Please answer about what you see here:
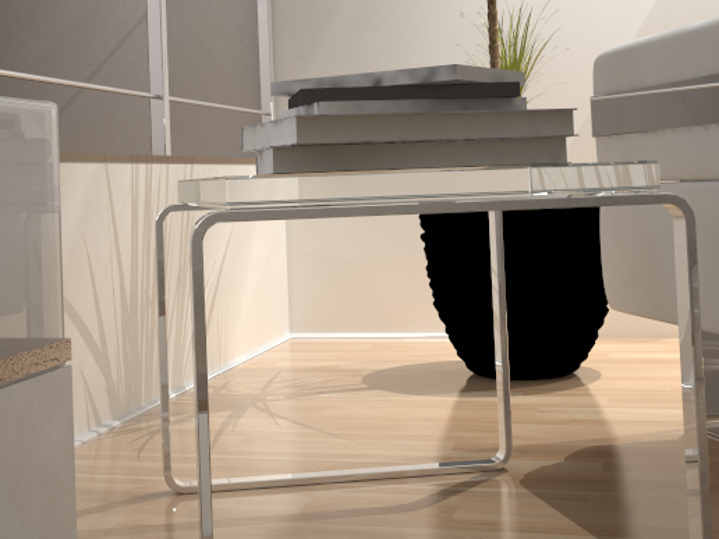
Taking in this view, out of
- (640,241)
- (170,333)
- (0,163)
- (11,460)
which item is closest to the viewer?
(11,460)

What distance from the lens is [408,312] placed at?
3.05 meters

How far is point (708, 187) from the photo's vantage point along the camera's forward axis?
1.54 metres

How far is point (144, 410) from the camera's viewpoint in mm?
2151

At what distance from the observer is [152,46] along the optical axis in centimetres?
232

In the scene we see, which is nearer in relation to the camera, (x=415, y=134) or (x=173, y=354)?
(x=415, y=134)

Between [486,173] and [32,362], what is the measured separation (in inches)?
20.3

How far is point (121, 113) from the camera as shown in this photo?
3.17m

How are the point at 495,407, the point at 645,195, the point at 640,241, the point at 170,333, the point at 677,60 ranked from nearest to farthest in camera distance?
the point at 645,195, the point at 677,60, the point at 640,241, the point at 495,407, the point at 170,333

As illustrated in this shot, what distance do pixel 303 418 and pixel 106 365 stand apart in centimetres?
34

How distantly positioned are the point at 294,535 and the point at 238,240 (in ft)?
4.55

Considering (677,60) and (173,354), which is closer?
(677,60)

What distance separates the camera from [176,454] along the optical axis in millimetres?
1814

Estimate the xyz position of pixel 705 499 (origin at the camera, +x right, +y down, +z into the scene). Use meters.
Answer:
(0.31, 0.20, 1.17)

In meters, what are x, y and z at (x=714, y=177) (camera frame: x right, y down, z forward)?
(0.43, -0.11, 1.53)

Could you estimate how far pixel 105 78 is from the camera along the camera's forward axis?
10.4 ft

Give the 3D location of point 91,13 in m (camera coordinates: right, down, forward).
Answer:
(-0.72, -0.68, 3.17)

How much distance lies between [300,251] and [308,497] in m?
1.58

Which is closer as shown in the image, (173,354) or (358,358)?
(173,354)

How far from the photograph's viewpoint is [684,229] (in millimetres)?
1150

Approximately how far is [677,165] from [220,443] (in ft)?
2.59

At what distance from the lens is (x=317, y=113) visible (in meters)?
1.17

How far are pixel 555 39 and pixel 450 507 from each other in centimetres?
169
